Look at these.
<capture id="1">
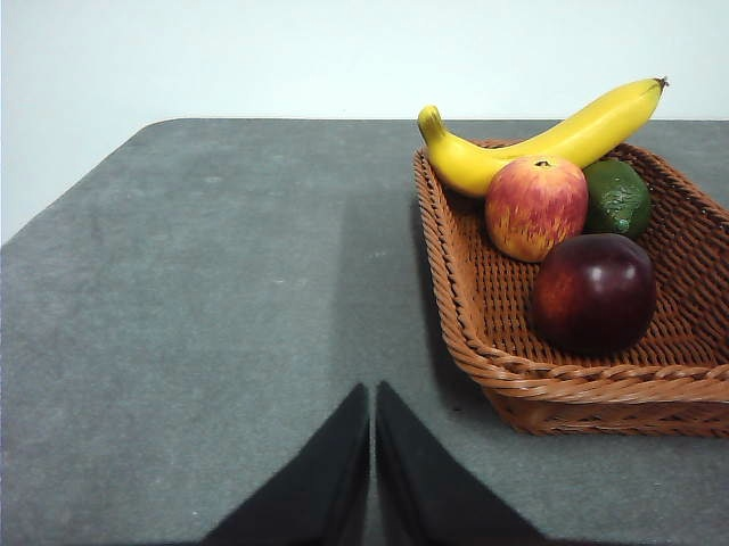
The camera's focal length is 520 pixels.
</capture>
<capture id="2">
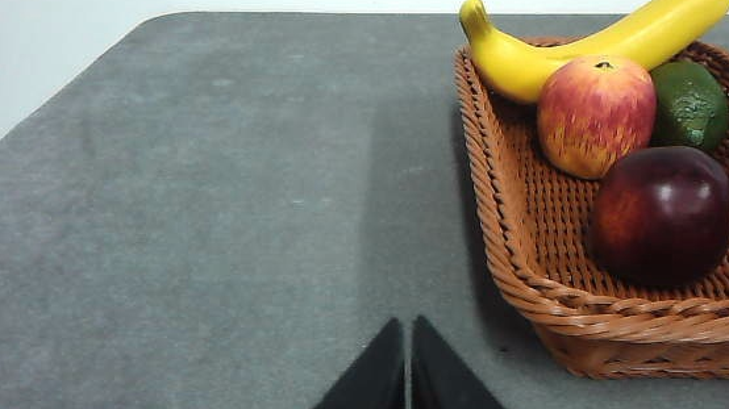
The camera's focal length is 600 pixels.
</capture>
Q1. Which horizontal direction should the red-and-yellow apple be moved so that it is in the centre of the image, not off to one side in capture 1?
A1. Left

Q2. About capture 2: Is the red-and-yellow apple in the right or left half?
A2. Right

